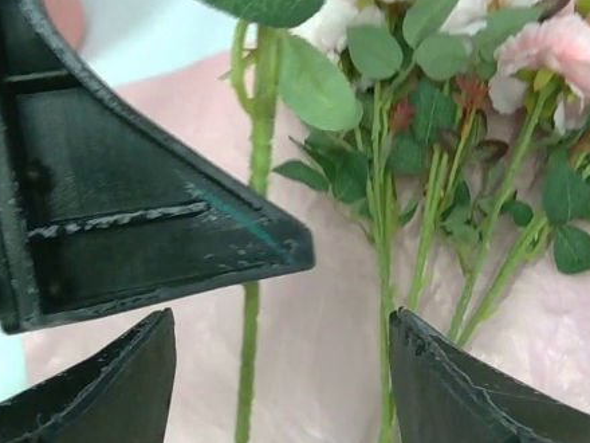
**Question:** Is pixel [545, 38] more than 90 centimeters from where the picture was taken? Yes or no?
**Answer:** No.

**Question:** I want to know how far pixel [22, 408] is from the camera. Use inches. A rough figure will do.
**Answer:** 3 inches.

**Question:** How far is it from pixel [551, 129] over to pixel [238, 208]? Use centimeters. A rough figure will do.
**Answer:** 31 centimeters.

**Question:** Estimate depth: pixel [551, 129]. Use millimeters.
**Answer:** 390 millimeters.

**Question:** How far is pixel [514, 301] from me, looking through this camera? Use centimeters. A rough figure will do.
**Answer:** 37 centimeters.

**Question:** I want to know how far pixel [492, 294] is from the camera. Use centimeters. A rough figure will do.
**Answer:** 35 centimeters.

